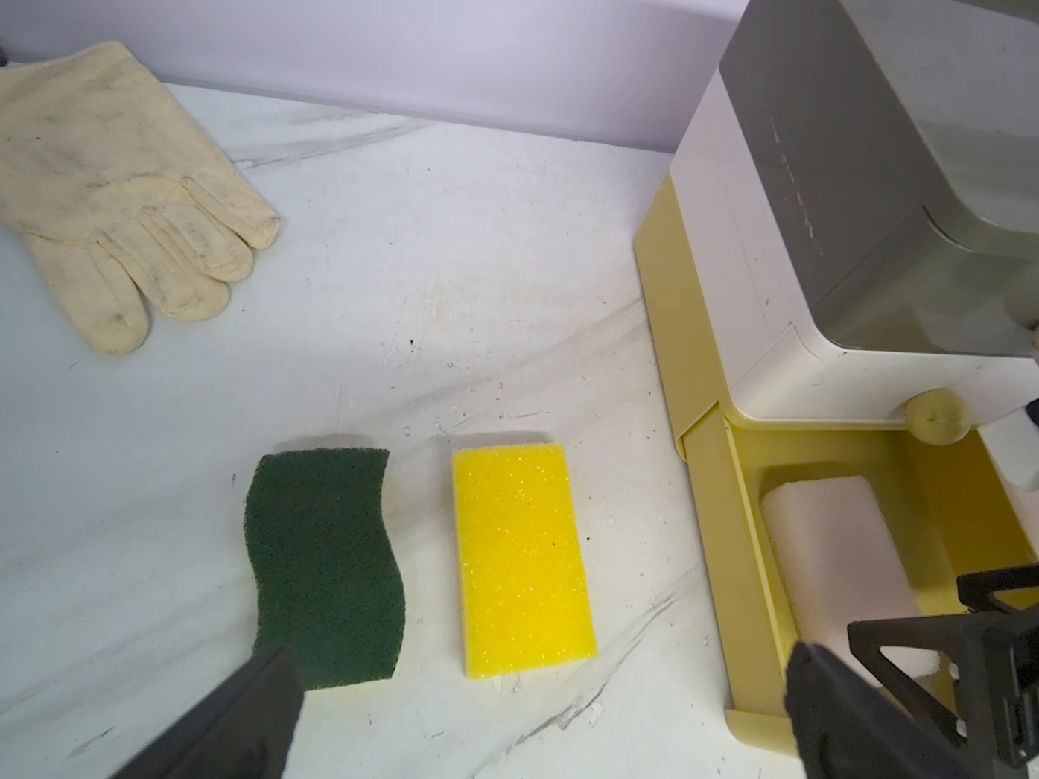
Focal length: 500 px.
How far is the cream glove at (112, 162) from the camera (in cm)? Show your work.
Real size ≈ 13.8 cm
Edges: (18, 234), (184, 109)
Apparent size = sqrt((184 - 18)^2 + (234 - 109)^2) = 208 px
Depth = focal length * real size / apparent size = 500 * 13.8 / 208 = 33.2 cm
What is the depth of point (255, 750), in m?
0.082
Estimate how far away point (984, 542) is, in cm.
33.7
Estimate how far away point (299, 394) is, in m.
0.313
